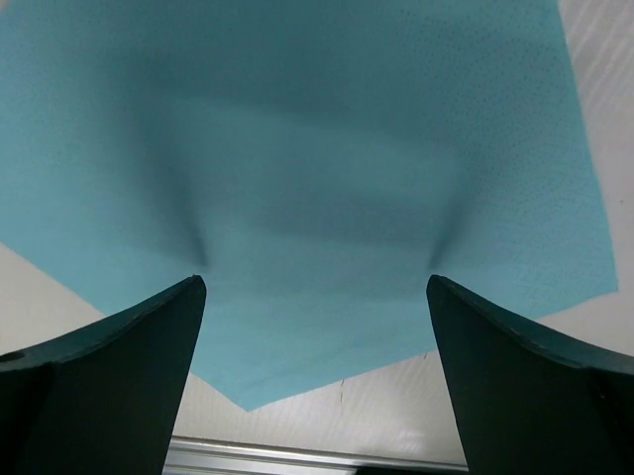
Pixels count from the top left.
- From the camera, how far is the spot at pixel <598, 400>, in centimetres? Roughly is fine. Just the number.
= 6
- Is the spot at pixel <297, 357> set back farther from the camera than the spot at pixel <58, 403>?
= Yes
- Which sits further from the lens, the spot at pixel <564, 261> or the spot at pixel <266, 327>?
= spot at pixel <266, 327>
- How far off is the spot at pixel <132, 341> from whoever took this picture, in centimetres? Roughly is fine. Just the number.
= 9
